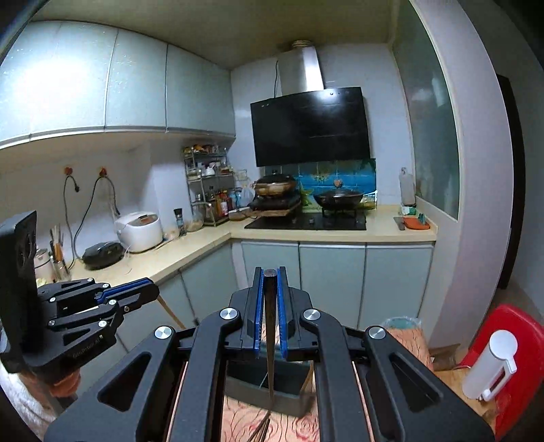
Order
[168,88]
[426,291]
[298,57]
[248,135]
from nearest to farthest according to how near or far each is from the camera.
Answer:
[426,291] → [168,88] → [298,57] → [248,135]

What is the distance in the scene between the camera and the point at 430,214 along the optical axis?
91.5cm

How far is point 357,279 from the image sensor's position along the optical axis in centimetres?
104.8

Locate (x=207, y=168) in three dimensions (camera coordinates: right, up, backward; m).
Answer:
(-0.467, 0.410, -1.480)

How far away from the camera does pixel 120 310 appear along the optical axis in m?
0.125

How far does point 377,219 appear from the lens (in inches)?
46.84

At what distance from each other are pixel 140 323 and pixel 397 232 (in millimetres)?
1287

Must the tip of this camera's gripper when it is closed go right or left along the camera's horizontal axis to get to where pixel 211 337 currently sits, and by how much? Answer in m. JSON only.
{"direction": "left", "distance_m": 0.021}

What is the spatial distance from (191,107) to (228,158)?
639 mm

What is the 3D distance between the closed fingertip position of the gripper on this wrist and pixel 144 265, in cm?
96.9

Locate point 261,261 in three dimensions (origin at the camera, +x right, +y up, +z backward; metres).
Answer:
(-0.050, -0.232, -1.259)

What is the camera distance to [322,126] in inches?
51.45

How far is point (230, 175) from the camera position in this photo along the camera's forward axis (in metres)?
1.752

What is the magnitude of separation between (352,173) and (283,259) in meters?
0.809

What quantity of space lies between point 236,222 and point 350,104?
1170mm

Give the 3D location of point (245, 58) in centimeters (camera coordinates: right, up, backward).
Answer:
(-21.0, 140.2, -137.6)

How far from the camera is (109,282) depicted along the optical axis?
2.264 feet

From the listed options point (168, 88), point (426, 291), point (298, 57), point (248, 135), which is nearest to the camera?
point (426, 291)

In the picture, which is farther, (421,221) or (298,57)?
(298,57)

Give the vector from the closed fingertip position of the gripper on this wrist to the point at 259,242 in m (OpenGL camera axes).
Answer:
(-0.061, -0.080, -1.099)

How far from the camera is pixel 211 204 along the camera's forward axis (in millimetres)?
1451

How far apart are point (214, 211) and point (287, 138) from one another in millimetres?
743

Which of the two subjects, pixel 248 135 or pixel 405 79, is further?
pixel 248 135

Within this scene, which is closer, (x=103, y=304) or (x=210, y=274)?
(x=103, y=304)

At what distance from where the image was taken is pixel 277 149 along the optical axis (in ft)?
4.847

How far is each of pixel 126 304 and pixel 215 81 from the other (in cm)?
177.9

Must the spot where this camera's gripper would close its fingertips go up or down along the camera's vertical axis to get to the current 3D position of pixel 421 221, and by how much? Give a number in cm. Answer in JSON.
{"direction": "up", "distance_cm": 4.5}
